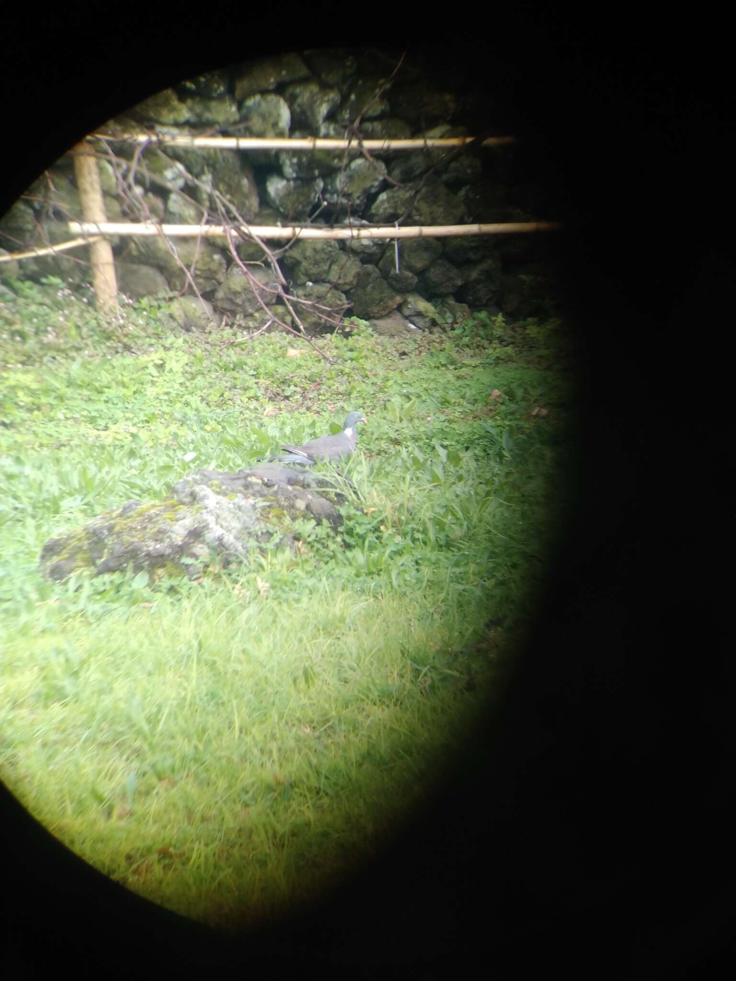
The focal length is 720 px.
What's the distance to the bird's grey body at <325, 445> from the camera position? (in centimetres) 312.1 cm.
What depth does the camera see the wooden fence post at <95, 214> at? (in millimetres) Its depth is about 3309 mm.
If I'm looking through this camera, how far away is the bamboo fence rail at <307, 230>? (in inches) About 126.4 in.
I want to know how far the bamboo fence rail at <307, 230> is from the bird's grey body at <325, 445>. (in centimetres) Roughly 98.1 cm.
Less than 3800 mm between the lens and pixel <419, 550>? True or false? True.
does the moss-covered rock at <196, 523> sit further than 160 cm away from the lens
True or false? True.
